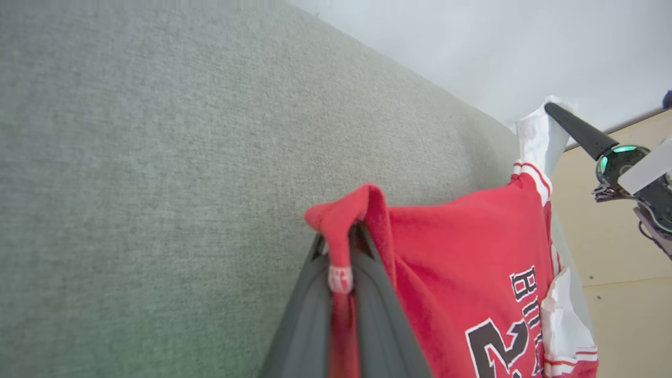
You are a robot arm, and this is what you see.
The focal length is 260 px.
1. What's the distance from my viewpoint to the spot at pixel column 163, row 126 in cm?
11.0 cm
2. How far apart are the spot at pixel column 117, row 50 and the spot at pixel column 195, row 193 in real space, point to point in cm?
7.5 cm
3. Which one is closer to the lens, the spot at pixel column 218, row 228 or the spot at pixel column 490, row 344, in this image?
the spot at pixel column 218, row 228
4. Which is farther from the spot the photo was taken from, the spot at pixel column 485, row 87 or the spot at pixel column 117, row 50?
the spot at pixel column 485, row 87
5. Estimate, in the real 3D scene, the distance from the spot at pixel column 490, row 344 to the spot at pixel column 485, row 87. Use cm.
68.6 cm
